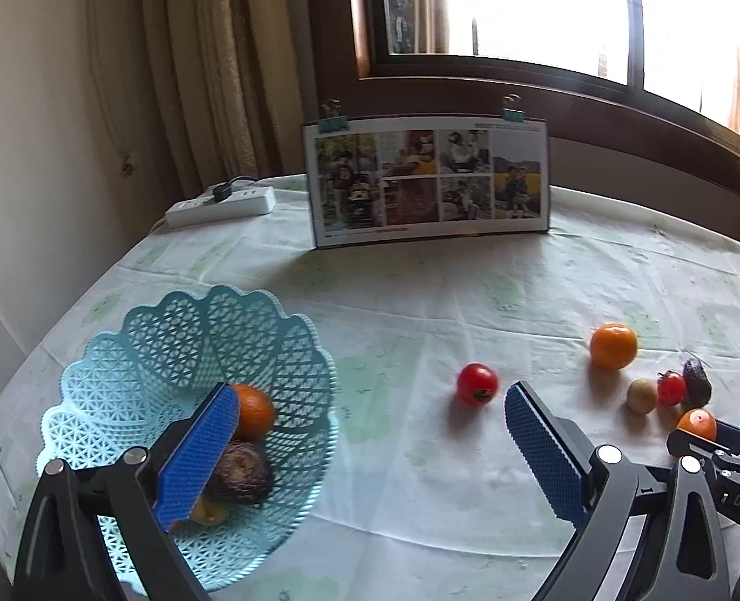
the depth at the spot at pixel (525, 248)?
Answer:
34.6 centimetres.
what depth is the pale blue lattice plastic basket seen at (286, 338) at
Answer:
21.1 centimetres.
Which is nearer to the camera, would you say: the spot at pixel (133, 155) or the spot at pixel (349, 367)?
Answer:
The spot at pixel (349, 367).
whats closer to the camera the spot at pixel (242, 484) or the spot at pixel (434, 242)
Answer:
The spot at pixel (242, 484).
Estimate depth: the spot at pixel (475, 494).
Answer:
15.9 centimetres.
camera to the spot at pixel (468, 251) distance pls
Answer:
35.0 centimetres.
